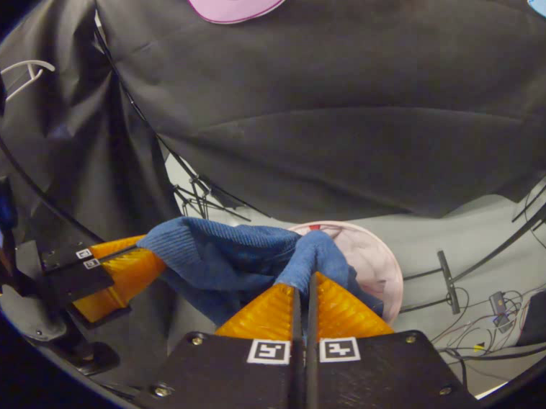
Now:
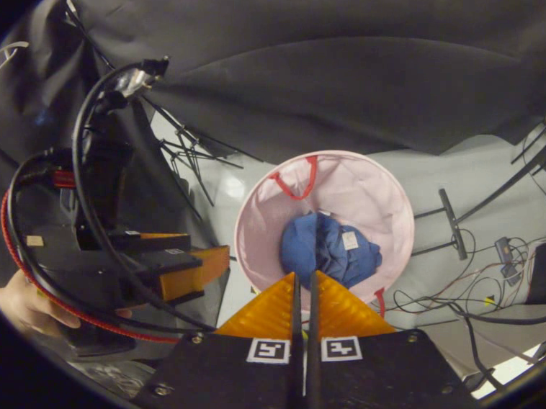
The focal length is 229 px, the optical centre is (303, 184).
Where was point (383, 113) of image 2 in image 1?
[386, 180]
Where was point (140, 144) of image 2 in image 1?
[153, 183]
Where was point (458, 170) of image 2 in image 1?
[458, 231]
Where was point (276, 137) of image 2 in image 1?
[284, 197]
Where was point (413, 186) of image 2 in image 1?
[411, 249]
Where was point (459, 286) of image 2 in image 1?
[450, 337]
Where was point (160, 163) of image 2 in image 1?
[171, 205]
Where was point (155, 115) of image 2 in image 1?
[171, 161]
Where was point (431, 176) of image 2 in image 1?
[430, 238]
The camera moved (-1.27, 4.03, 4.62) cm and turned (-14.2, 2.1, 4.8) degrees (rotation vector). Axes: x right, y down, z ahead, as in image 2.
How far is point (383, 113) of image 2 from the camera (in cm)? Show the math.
In image 1: (386, 180)
Lens distortion: too large to triangulate
Estimated depth: about 67.7 cm
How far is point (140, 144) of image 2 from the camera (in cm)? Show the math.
In image 1: (153, 183)
Lens distortion: too large to triangulate
Estimated depth: about 65.9 cm
